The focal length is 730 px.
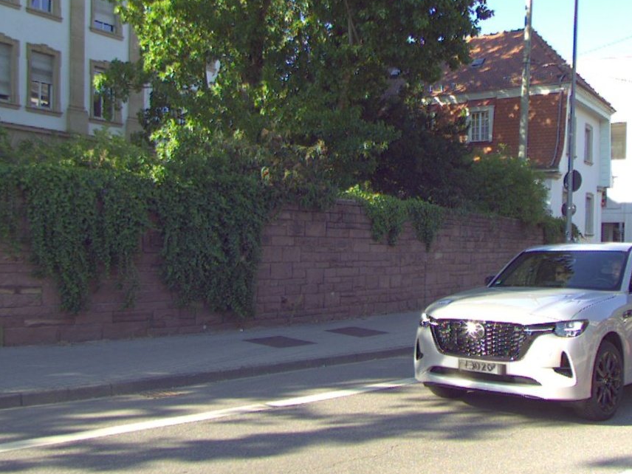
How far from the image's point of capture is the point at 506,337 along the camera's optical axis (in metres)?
7.18

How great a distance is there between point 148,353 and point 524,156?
20.9m

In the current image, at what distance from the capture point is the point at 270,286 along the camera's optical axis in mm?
13483

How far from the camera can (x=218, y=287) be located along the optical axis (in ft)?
40.2

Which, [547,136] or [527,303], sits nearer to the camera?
[527,303]

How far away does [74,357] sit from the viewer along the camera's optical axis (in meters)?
9.45

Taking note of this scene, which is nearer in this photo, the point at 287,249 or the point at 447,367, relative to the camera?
the point at 447,367

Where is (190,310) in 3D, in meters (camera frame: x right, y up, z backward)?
(-2.09, -1.19, -12.18)

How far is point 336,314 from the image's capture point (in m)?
14.9

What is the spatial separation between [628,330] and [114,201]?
24.3 feet

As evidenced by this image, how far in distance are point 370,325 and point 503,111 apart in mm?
19913

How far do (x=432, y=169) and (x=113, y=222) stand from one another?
1254 cm

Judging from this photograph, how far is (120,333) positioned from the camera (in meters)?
11.3

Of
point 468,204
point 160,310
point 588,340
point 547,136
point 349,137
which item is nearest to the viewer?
point 588,340

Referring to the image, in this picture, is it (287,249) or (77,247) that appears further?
(287,249)

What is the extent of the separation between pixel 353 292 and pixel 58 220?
22.0 ft

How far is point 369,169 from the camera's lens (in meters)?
22.1

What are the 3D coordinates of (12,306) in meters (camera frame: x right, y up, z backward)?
(-4.33, -0.94, -10.32)

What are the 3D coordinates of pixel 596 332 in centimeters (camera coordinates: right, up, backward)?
(253, -83, -665)

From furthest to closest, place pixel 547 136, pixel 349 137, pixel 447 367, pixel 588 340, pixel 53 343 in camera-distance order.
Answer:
pixel 547 136
pixel 349 137
pixel 53 343
pixel 447 367
pixel 588 340

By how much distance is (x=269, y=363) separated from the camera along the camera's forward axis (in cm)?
980

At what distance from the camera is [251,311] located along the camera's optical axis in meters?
12.7

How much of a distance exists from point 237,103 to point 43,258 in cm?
761
